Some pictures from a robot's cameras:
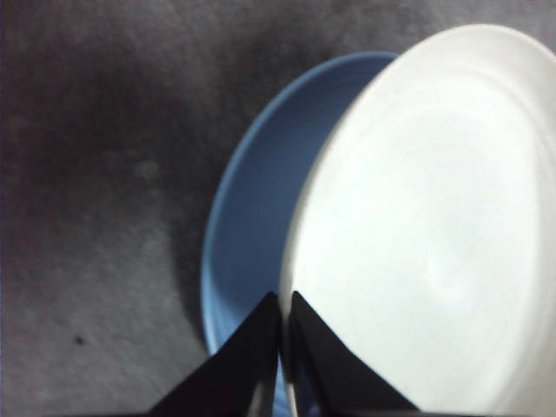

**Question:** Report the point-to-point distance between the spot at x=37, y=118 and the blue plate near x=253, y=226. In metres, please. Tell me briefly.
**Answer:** Estimated: 0.092 m.

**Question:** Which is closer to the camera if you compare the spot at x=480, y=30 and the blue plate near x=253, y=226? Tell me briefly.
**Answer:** The spot at x=480, y=30, by the look of it.

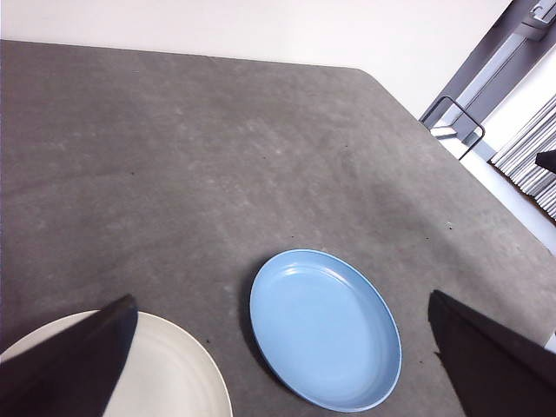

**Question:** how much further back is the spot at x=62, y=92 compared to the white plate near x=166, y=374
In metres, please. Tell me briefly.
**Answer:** By about 0.196 m.

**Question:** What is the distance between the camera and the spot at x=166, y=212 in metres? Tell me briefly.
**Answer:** 0.497 m, roughly.

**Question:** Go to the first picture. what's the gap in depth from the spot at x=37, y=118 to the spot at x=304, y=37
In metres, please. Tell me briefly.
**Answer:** The spot at x=304, y=37 sits 0.054 m further back.

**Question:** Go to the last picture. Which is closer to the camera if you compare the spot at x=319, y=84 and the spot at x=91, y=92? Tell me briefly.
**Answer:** the spot at x=91, y=92

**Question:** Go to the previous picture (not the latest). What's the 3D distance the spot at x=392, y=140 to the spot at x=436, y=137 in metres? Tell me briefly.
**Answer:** roughly 0.027 m

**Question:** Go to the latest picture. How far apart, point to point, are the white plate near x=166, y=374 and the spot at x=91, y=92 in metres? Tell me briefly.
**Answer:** Just about 0.430 m.

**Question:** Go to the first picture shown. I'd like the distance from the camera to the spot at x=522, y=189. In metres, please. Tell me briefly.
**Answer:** I'd say 0.204 m.

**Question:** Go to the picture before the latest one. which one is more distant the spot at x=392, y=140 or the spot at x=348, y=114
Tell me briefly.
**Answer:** The spot at x=392, y=140 is farther.

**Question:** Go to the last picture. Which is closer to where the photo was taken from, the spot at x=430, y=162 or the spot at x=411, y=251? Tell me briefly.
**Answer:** Looks like the spot at x=411, y=251.

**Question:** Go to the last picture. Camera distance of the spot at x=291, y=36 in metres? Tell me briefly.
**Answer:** Somewhere near 0.911 m.

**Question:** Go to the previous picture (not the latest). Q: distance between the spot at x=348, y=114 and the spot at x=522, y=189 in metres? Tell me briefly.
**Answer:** 0.137 m or so.

